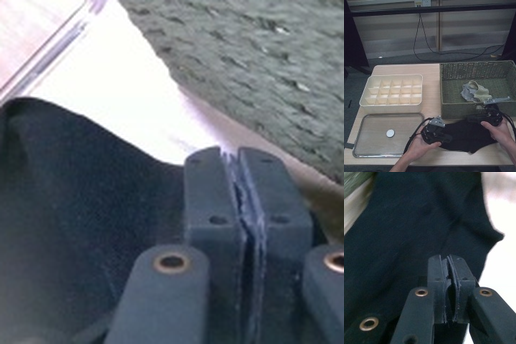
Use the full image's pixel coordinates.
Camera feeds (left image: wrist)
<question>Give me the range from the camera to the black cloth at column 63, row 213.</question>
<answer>19.4 cm</answer>
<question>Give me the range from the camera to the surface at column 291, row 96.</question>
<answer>13.2 cm</answer>
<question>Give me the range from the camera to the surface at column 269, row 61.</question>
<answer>12.6 cm</answer>
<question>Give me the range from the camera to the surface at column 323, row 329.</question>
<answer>6.4 cm</answer>
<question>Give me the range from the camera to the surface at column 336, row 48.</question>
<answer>9.6 cm</answer>
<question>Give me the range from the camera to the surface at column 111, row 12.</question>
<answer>27.7 cm</answer>
